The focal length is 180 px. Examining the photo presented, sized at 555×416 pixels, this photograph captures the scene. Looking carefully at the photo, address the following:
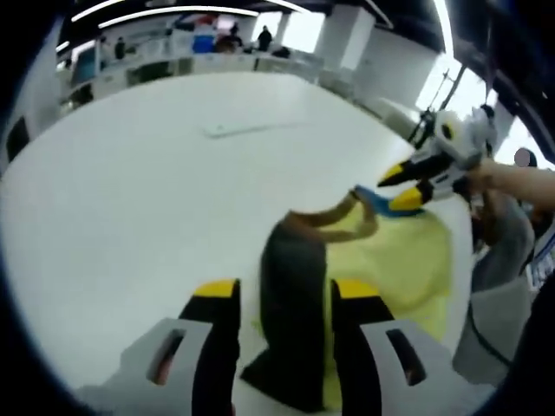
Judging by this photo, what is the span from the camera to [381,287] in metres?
0.138

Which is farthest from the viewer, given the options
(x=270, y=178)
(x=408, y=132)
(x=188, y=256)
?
(x=408, y=132)

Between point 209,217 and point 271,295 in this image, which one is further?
point 209,217

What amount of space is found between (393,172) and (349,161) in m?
0.140

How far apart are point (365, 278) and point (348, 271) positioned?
19 mm

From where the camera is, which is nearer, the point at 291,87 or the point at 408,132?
the point at 291,87

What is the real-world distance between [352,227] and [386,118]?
2.335 metres

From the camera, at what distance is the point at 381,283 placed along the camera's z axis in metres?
0.140

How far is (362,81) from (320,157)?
5.269 metres

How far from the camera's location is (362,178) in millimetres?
327

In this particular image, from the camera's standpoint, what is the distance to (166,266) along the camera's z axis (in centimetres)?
14.5

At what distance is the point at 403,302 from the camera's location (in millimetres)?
135

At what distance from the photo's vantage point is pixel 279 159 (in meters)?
0.299

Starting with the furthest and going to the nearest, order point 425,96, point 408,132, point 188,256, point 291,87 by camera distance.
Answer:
point 425,96
point 408,132
point 291,87
point 188,256

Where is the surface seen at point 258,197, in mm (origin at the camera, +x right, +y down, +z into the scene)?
(-33, -7, 234)

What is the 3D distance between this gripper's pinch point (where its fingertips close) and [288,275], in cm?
1.5

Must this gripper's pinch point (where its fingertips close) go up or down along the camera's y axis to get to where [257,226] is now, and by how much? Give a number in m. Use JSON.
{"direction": "up", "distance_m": 0.024}

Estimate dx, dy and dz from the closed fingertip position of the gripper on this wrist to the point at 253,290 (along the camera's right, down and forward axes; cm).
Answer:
(-2.6, 3.1, 3.2)

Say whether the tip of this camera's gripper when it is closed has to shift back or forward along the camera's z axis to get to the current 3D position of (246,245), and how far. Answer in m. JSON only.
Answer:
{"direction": "forward", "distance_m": 0.062}

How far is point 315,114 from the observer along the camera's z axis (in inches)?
19.44

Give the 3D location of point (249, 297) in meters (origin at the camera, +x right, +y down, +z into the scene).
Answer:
(-0.032, 0.087, 0.151)

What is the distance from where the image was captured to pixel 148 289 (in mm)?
124

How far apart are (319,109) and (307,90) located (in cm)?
25.2

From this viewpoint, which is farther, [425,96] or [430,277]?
[425,96]

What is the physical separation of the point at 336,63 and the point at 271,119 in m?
4.101

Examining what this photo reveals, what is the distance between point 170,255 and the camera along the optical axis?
154 mm

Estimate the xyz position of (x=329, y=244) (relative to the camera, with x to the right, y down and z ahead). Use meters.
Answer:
(0.041, 0.038, 0.163)
